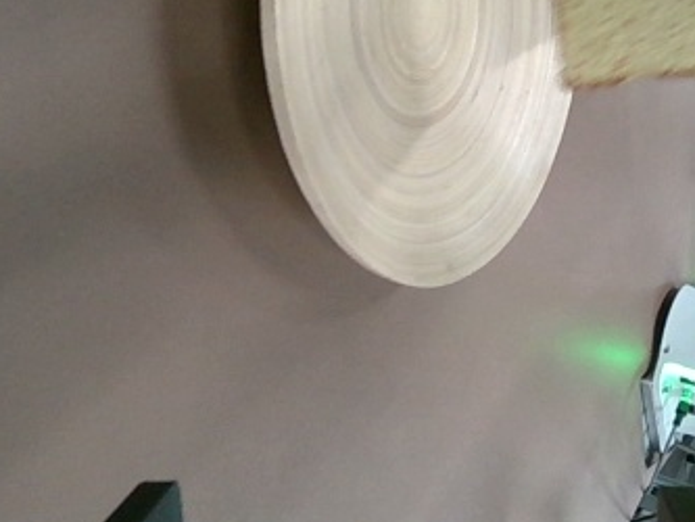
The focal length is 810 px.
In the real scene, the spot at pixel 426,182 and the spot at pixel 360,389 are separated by 12.8 centimetres, point to point.
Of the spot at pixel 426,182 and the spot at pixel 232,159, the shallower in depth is the spot at pixel 232,159.
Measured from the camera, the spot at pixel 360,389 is 48.5 centimetres away.
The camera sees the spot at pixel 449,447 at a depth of 58.4 centimetres.
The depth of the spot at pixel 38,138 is 30.4 centimetres.
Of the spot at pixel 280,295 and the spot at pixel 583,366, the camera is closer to the spot at pixel 280,295.
